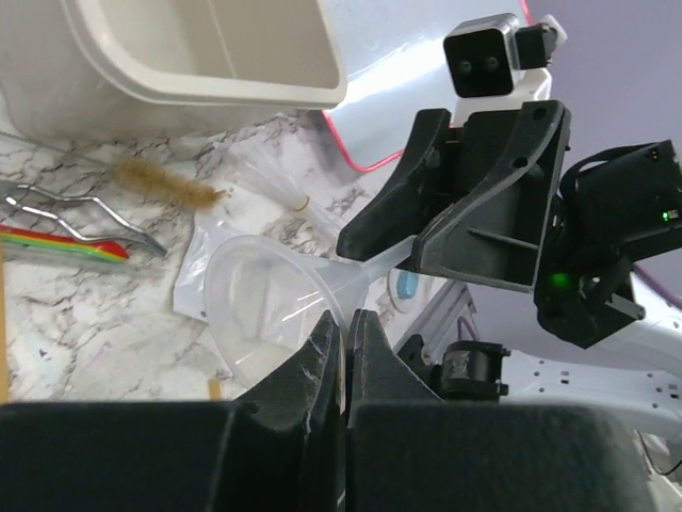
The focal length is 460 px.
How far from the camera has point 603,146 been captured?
630 mm

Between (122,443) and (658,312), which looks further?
(658,312)

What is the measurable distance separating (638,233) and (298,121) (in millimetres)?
398

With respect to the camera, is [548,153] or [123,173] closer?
[548,153]

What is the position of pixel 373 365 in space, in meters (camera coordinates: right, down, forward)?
(0.007, 0.023, 0.095)

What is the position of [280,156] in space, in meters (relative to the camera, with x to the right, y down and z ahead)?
(-0.066, -0.111, 0.520)

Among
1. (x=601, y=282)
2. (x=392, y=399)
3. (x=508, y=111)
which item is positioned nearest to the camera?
(x=392, y=399)

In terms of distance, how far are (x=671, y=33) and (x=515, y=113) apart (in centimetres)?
47.8

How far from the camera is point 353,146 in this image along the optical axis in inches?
22.04

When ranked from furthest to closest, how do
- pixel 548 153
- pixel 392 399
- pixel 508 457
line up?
pixel 548 153 → pixel 392 399 → pixel 508 457

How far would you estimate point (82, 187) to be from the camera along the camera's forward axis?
1.123 feet

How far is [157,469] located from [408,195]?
0.23m

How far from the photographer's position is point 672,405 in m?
0.43

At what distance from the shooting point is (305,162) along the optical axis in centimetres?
55.3

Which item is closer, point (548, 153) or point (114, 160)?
point (548, 153)

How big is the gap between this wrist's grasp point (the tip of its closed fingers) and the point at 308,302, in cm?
3.9

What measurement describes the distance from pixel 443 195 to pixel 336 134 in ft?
1.02

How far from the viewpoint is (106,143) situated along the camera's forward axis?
0.36 meters

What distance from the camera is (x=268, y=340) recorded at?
18.7cm

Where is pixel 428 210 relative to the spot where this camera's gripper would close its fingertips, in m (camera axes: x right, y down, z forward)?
(0.048, -0.047, 0.117)

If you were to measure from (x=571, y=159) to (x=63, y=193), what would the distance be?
630 millimetres

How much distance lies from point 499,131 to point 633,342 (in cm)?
22.5

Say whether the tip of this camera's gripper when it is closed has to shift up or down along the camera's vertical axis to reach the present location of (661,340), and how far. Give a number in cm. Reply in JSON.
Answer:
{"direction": "down", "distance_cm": 4.8}

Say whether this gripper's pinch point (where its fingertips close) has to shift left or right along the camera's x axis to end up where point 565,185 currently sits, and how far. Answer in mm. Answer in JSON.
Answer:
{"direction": "right", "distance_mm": 147}

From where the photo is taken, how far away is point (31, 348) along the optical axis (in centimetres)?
29.5

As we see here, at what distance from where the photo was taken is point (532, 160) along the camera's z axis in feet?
0.71

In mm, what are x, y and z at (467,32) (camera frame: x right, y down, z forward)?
(75, -131, 267)
